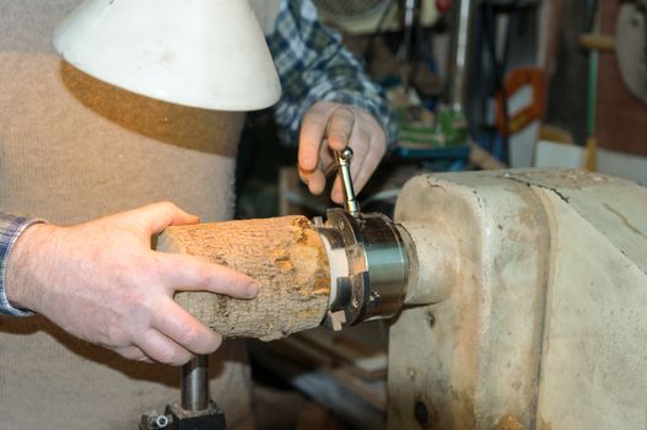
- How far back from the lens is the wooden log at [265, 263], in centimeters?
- roughly 85.6 centimeters
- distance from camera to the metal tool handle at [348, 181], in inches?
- roughly 38.4 inches
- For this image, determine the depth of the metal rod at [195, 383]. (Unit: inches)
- roughly 36.5 inches
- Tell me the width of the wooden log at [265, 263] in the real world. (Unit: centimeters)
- roughly 9.1 centimeters
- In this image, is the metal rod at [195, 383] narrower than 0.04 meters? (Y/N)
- Y
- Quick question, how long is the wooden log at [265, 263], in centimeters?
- roughly 13.1 centimeters
